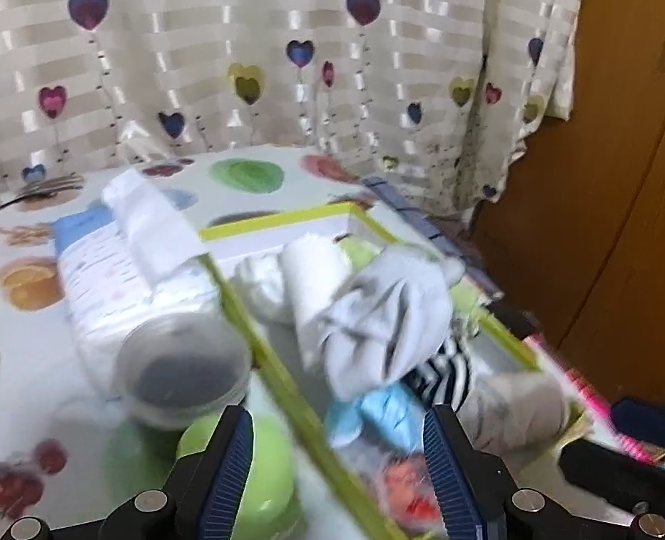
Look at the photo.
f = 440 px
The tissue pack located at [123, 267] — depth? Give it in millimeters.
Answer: 235 millimeters
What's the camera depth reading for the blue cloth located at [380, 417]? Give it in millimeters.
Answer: 194 millimeters
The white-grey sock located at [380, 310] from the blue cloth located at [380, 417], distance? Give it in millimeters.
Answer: 50 millimeters
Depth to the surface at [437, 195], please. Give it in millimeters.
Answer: 991 millimeters
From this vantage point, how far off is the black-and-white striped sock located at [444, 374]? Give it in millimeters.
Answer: 218 millimeters
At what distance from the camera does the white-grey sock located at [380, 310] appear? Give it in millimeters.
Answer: 190 millimeters
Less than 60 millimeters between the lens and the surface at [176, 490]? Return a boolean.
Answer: False
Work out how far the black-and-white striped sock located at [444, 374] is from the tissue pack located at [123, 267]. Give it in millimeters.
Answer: 188 millimeters
